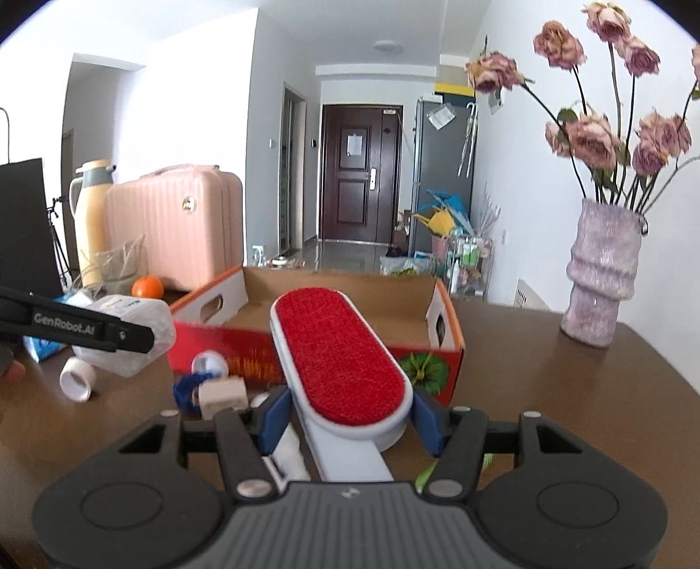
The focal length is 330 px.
- Checking: how far is the surface at (x=176, y=239) from my camera right now? Tell me briefly.
- Roughly 538 millimetres from the viewpoint.
- Any idea how far the surface at (x=176, y=239) is from the surface at (x=253, y=71)? Tell me briefly.
- Close to 2756 millimetres.
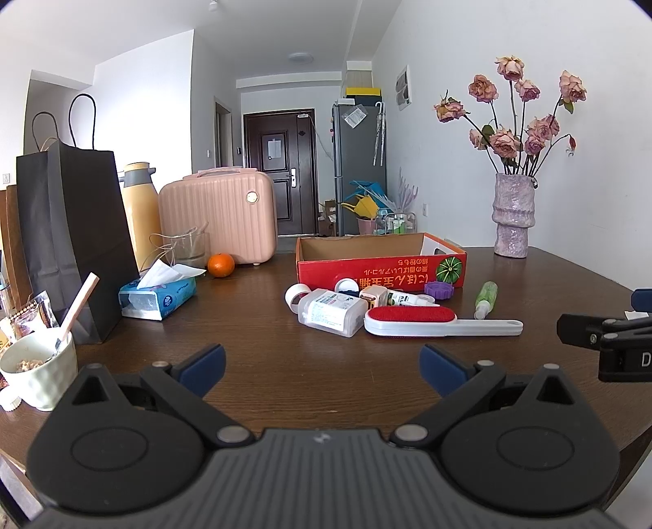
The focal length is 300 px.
- Checking: how far is the surface at (x=181, y=323) from my camera right now? Tell me briefly.
- Roughly 472 millimetres from the viewpoint.
- Any idea how far the surface at (x=181, y=323) is from the surface at (x=279, y=11)? Tell me briefly.
- Close to 3171 millimetres.
